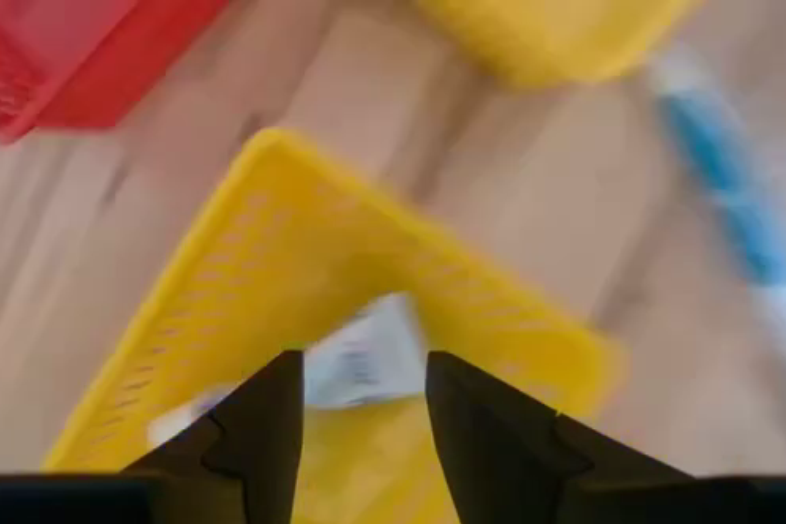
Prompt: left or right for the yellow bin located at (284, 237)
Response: left

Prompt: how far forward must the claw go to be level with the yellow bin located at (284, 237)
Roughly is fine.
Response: 8cm

